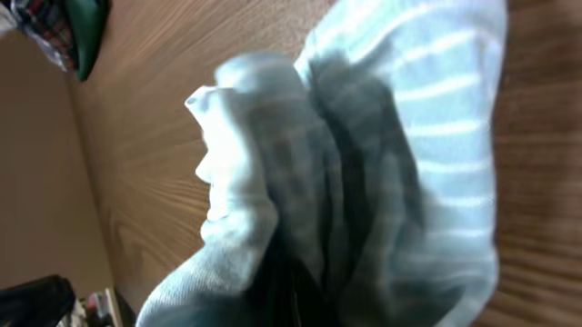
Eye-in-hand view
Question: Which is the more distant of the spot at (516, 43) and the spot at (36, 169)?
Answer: The spot at (36, 169)

